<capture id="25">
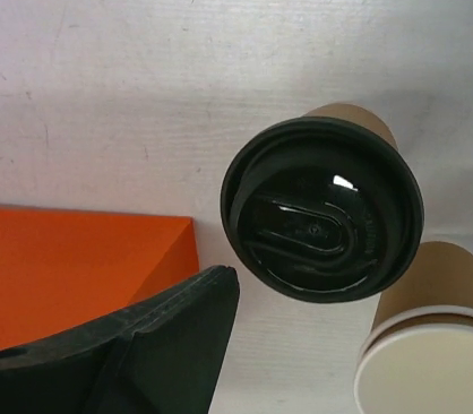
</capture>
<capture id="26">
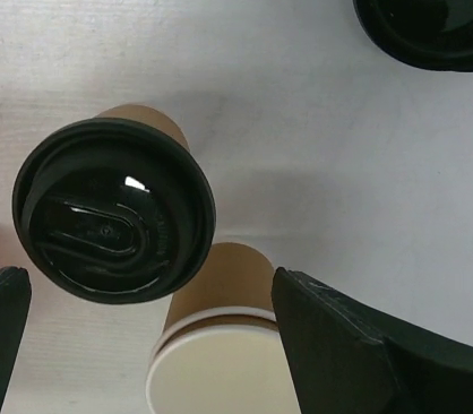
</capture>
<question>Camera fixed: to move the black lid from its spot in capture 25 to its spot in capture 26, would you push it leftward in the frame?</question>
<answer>yes</answer>
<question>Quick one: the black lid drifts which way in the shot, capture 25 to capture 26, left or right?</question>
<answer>left</answer>
